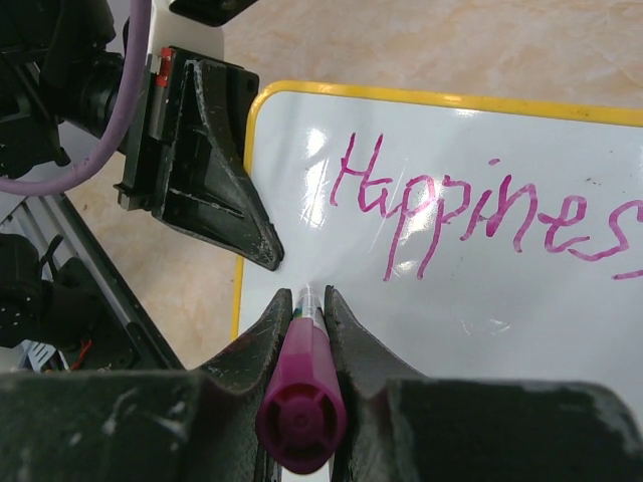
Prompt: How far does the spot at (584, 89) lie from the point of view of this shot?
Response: 13.6 inches

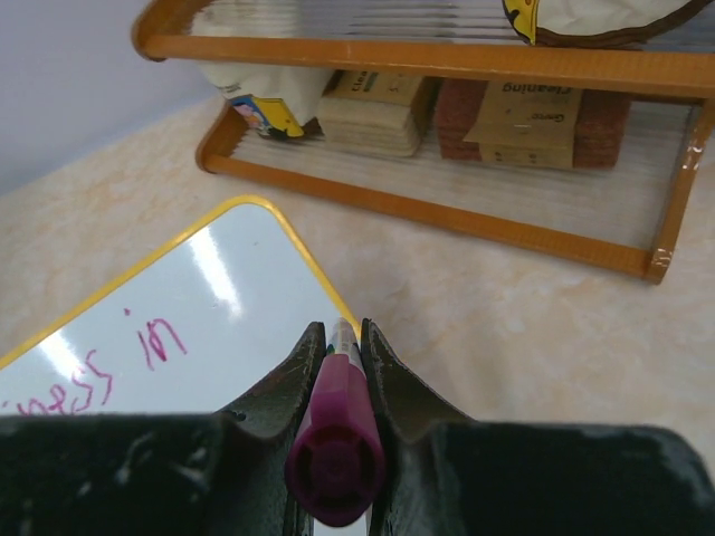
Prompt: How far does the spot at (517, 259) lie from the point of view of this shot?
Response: 14.9 inches

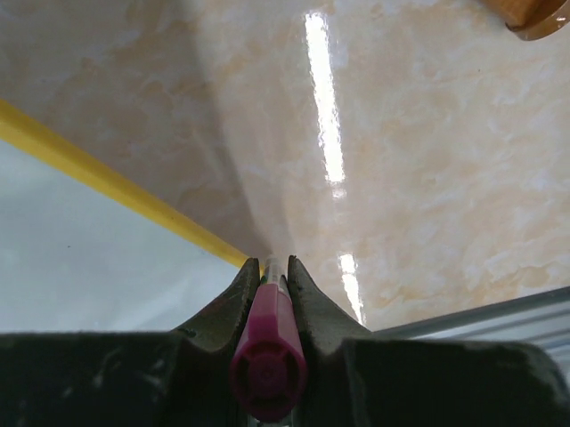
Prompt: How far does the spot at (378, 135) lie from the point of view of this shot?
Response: 9.2 inches

